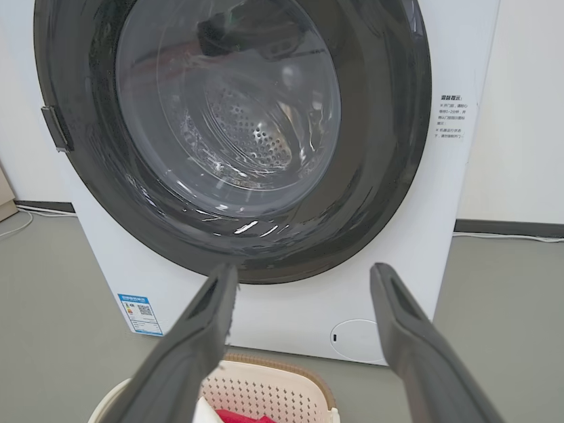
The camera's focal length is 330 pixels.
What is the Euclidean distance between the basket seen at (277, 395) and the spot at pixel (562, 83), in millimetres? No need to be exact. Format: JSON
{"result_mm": 838}

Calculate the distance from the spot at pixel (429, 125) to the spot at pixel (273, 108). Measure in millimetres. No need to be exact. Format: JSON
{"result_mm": 197}

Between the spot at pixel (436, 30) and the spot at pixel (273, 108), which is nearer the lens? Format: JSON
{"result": "spot at pixel (436, 30)"}

